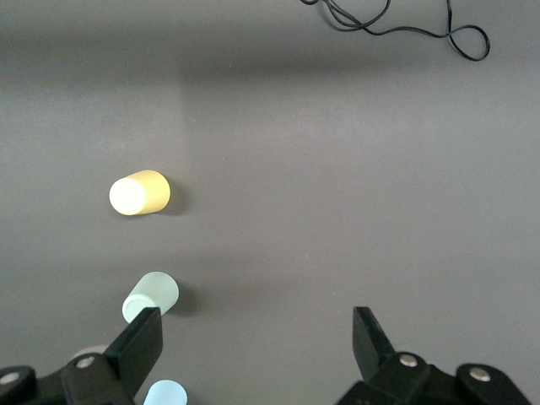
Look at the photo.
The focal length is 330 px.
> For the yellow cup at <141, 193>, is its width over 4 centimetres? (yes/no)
Yes.
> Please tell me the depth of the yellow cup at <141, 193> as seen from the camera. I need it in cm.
49.0 centimetres.
